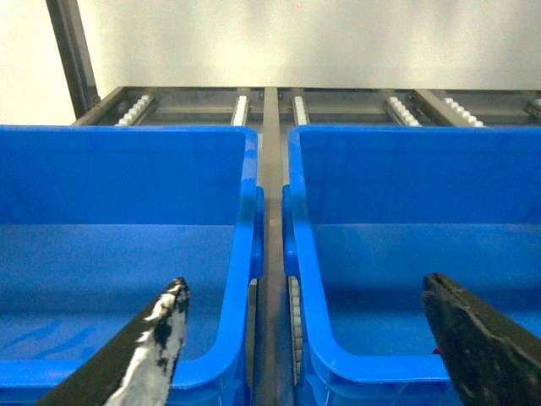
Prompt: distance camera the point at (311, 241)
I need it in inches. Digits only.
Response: 10.6

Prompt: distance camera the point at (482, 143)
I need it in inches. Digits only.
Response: 17.5

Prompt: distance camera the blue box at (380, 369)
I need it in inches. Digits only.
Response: 7.1

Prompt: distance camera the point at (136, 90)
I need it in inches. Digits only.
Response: 39.8

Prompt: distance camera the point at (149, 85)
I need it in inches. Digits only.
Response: 40.3

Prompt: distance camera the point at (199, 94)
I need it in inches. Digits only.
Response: 40.6

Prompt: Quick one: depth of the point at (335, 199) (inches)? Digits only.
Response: 19.4

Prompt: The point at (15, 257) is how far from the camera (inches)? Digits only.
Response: 18.3

